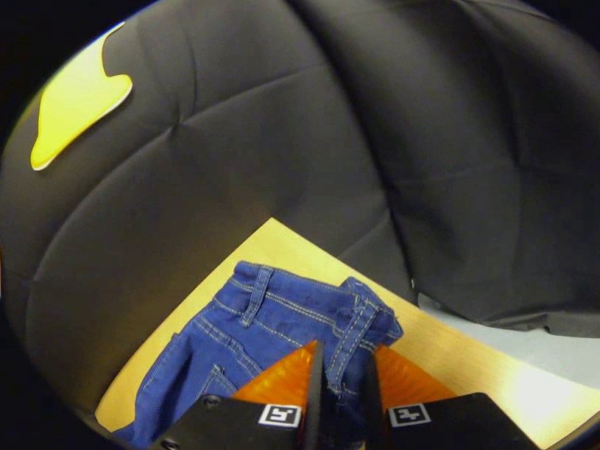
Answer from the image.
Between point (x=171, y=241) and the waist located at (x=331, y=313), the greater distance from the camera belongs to point (x=171, y=241).
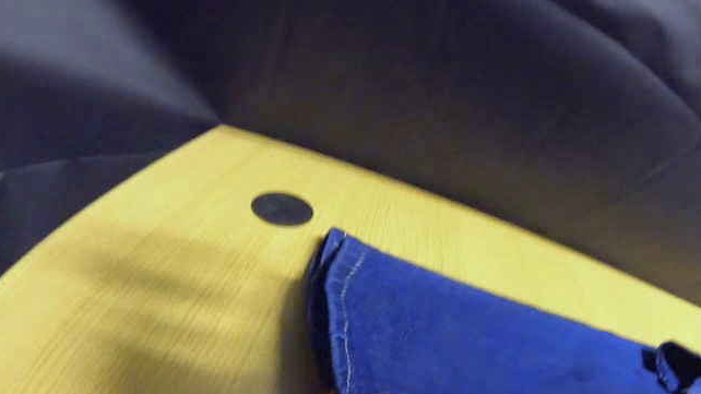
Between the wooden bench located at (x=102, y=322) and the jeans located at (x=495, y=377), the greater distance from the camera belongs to the jeans.
